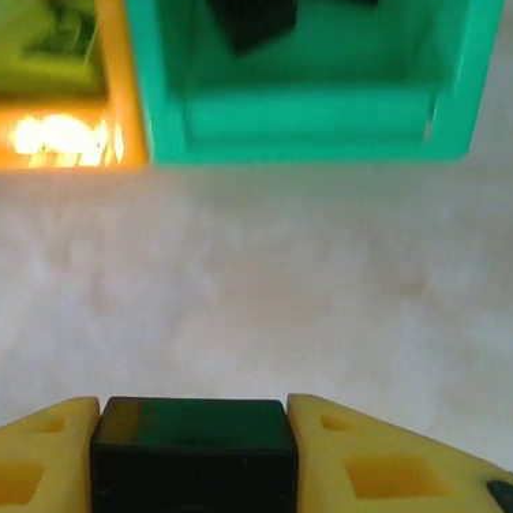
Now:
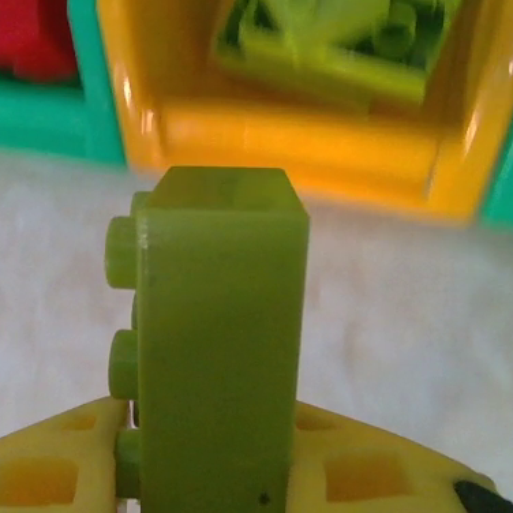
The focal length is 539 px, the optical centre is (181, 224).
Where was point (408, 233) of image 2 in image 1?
[132, 194]
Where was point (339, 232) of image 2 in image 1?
[80, 203]
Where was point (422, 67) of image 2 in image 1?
[82, 56]
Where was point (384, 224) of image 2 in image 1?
[113, 190]
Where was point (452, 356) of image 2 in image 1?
[173, 283]
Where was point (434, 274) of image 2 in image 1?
[154, 222]
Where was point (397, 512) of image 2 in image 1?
on the gripper
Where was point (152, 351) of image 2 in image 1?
moved
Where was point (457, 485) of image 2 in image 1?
on the gripper
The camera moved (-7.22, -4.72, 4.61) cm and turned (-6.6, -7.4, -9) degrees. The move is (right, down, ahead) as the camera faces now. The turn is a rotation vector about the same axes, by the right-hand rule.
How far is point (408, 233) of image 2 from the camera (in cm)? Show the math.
In image 1: (132, 194)
Lens distortion: small
Without the rotation = (132, 194) rotated by (6.6, 7.4, 9) degrees = (212, 129)
Disparity in x = 212 - 408 = -196 px
Pixels from centre = 212 - 181 = 31 px
Depth = (focal length · move right - pixels from centre · move ahead) / disparity = (539 · (-7.22) - 31 · 4.61) / (-196) = (-3891.58 - 142.91) / (-196) = -4034.49 / (-196) = 20.6 cm
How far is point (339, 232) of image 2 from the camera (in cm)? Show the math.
In image 1: (80, 203)
Lens distortion: small
Without the rotation = (80, 203) rotated by (6.6, 7.4, 9) degrees = (159, 131)
Disparity in x = 159 - 339 = -180 px
Pixels from centre = 159 - 181 = -22 px
Depth = (focal length · move right - pixels from centre · move ahead) / disparity = (539 · (-7.22) - (-22) · 4.61) / (-180) = (-3891.58 - (-101.42)) / (-180) = -3790.16 / (-180) = 21.1 cm
